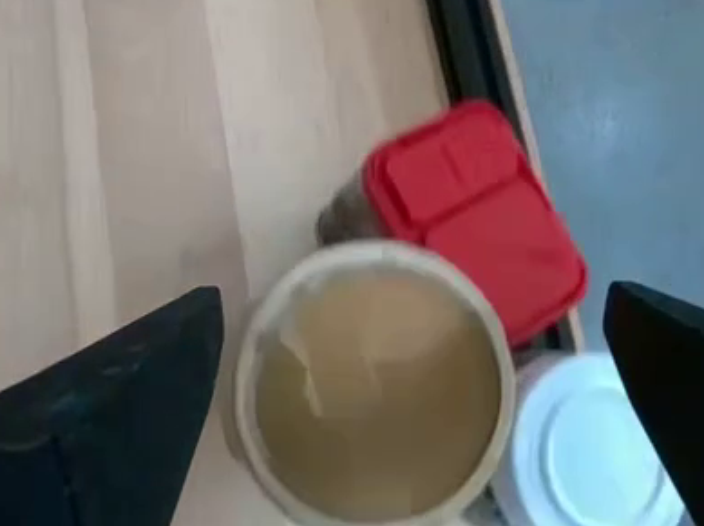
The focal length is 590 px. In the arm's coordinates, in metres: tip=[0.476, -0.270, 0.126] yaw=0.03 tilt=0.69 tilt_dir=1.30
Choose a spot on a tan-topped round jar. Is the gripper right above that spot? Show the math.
Tan-topped round jar: pixel (377, 373)
Spot straight below the gripper: (387, 329)
Error right in the image ≈ -0.002 m
Error up in the image ≈ -0.009 m
Image right, in the arm's axes = (cos(yaw), sin(yaw)) = (cos(0.03), sin(0.03)) = (1.000, 0.030)
Image up, in the arm's axes = (-sin(yaw), cos(yaw)) = (-0.030, 1.000)
Move = error right · image right + error up · image up = -0.002 · (1.000, 0.030) + (-0.009) · (-0.030, 1.000) = (-0.002, -0.009) m
Target = tip + move = (0.476, -0.270) + (-0.002, -0.009) = (0.474, -0.279) m
Length of the move = √((-0.002)² + (-0.009)²) = 0.009 m
Lined up (within 0.02 m)? 0.009 < 0.02, so yes
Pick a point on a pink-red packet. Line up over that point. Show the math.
Pink-red packet: pixel (471, 228)
Spot straight below the gripper: (387, 329)
Error right in the image ≈ 0.031 m
Error up in the image ≈ 0.030 m
Image right, in the arm's axes = (cos(yaw), sin(yaw)) = (cos(0.03), sin(0.03)) = (1.000, 0.030)
Image up, in the arm's axes = (-sin(yaw), cos(yaw)) = (-0.030, 1.000)
Move = error right · image right + error up · image up = 0.031 · (1.000, 0.030) + 0.030 · (-0.030, 1.000) = (0.030, 0.031) m
Target = tip + move = (0.476, -0.270) + (0.030, 0.031) = (0.506, -0.239) m
Length of the move = √(0.030² + 0.031²) = 0.043 m
Lined up before moving (within 0.02 m)? 0.043 ≥ 0.02, so no
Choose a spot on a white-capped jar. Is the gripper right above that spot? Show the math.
White-capped jar: pixel (589, 463)
Spot straight below the gripper: (387, 329)
Error right in the image ≈ 0.046 m
Error up in the image ≈ -0.027 m
Image right, in the arm's axes = (cos(yaw), sin(yaw)) = (cos(0.03), sin(0.03)) = (1.000, 0.030)
Image up, in the arm's axes = (-sin(yaw), cos(yaw)) = (-0.030, 1.000)
Move = error right · image right + error up · image up = 0.046 · (1.000, 0.030) + (-0.027) · (-0.030, 1.000) = (0.047, -0.026) m
Target = tip + move = (0.476, -0.270) + (0.047, -0.026) = (0.523, -0.296) m
Length of the move = √(0.047² + (-0.026)²) = 0.054 m
Lined up (within 0.02 m)? 0.054 ≥ 0.02, so no
